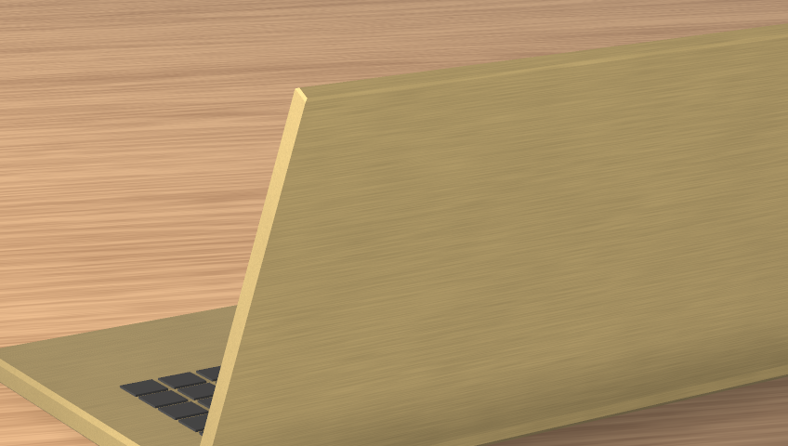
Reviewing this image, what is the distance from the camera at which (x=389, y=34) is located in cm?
202.6

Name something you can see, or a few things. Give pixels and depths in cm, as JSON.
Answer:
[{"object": "laptop", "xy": [477, 261], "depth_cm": 94.5}]

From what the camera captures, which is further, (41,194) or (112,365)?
(41,194)

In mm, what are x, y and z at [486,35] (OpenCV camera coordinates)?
(77, -155, 2015)

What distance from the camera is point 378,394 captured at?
3.183 ft

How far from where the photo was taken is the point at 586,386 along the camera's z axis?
104.1 centimetres

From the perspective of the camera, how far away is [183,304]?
124.9 cm

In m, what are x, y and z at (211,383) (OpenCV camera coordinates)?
(-0.081, 0.071, 1.081)

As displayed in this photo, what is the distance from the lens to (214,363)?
3.639 ft

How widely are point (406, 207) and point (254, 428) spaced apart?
4.44 inches

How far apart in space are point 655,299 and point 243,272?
34.2 centimetres

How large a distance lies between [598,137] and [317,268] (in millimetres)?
122

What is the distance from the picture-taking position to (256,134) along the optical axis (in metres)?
1.651

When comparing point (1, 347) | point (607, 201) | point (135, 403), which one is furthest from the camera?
point (1, 347)

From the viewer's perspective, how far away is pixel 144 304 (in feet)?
4.100

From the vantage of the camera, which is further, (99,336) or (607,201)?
(99,336)

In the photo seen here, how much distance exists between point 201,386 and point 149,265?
0.259 m

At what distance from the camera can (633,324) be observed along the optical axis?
102.7 centimetres
